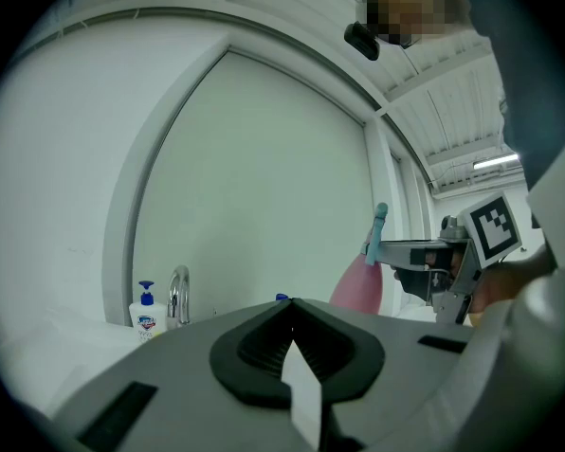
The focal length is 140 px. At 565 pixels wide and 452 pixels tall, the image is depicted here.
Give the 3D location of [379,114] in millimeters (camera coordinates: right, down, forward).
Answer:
(1137, -1338, 1226)

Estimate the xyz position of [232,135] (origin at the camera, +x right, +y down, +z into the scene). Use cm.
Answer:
(-24.5, -44.1, 60.9)

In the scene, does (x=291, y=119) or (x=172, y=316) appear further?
(x=291, y=119)

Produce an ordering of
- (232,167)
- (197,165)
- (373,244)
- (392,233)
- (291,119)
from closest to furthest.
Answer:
(373,244)
(197,165)
(232,167)
(291,119)
(392,233)

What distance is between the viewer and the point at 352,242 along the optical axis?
0.93 metres

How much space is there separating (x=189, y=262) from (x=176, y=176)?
0.33m

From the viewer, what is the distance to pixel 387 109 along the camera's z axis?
113.0cm

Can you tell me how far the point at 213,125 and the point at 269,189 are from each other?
16.57 inches

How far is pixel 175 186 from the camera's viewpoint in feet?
1.54

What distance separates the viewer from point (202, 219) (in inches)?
20.00

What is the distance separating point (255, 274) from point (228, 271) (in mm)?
110

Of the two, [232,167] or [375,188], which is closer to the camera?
[232,167]

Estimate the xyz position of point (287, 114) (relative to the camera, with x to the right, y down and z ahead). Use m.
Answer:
(0.028, -0.745, 0.808)

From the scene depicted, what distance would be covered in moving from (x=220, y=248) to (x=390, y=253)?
1.745ft

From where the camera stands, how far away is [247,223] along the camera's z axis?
0.59m

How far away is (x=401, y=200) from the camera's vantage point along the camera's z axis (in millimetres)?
1518

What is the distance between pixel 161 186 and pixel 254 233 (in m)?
0.41

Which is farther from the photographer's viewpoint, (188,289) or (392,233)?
(392,233)

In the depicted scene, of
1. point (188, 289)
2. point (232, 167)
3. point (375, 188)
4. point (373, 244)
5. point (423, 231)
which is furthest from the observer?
point (423, 231)

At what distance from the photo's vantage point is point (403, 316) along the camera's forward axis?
94.7cm

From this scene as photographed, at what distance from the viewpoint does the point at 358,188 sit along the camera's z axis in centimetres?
107.2

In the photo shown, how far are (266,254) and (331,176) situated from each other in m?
0.68

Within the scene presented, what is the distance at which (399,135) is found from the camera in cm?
153.8
